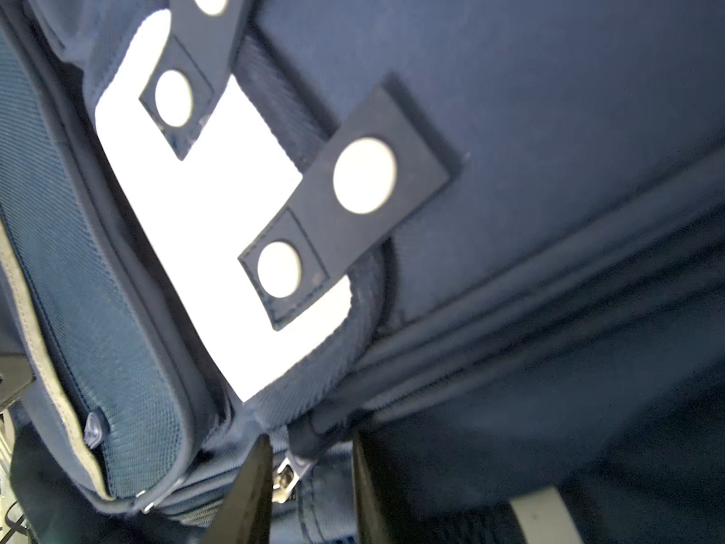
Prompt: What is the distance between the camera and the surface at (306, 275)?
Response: I'd say 77 mm.

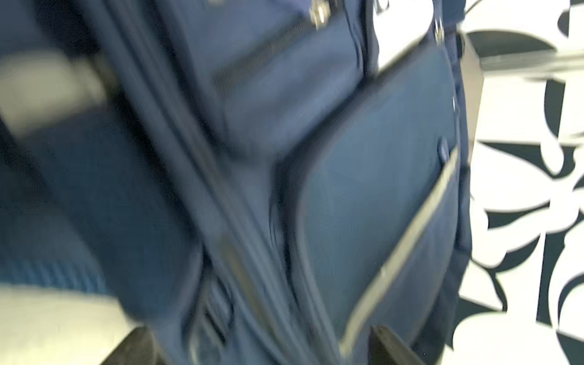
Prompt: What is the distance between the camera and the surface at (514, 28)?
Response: I'd say 609 mm.

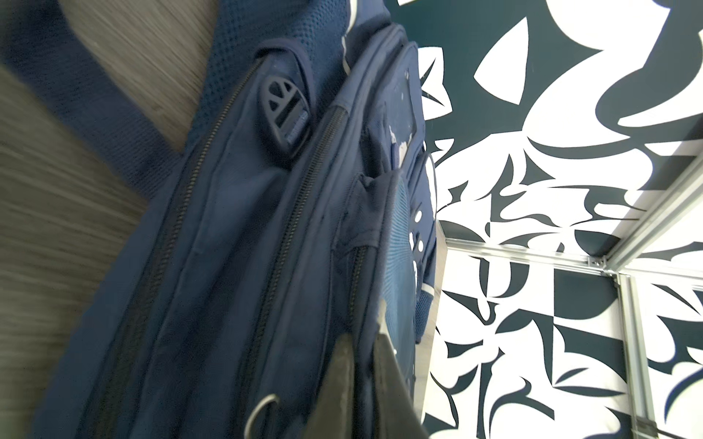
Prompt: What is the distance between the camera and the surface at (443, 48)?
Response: I'd say 344 mm.

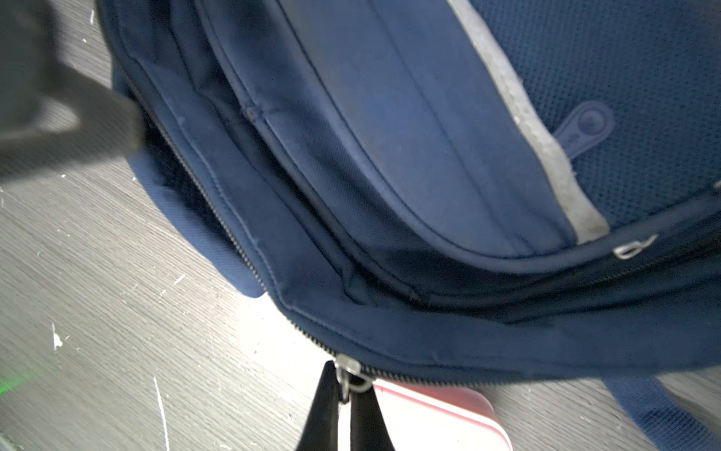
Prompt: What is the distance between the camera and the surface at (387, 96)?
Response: I'd say 89 mm.

